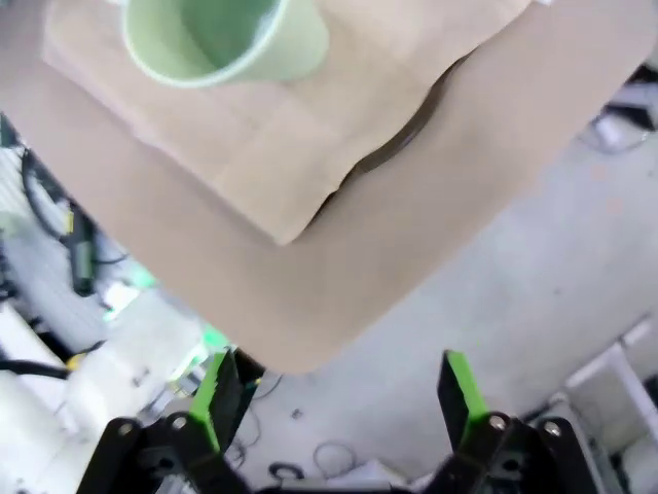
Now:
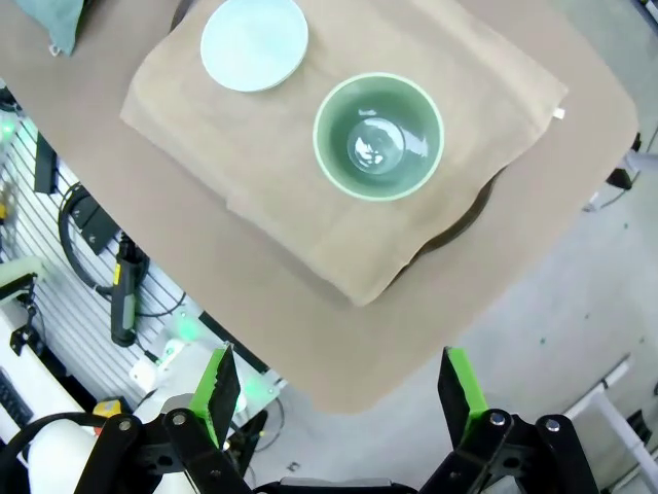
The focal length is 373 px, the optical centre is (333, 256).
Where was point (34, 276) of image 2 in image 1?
[1, 231]
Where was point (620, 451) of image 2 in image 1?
[633, 416]
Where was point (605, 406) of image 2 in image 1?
[621, 367]
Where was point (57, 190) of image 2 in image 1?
[19, 143]
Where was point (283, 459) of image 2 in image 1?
[286, 406]
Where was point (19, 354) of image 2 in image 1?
out of view
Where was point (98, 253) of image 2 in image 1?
[56, 202]
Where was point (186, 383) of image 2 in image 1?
[130, 334]
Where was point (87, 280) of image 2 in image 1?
[51, 230]
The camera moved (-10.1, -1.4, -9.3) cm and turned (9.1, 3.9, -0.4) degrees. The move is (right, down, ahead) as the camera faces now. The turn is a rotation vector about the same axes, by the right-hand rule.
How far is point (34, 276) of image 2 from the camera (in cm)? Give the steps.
Same point in image 1: (1, 231)
Lens distortion: too large to triangulate
Depth by eye ≈ 57.4 cm
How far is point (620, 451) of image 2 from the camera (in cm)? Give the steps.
Same point in image 1: (633, 416)
Lens distortion: too large to triangulate
Depth by eye ≈ 145.1 cm
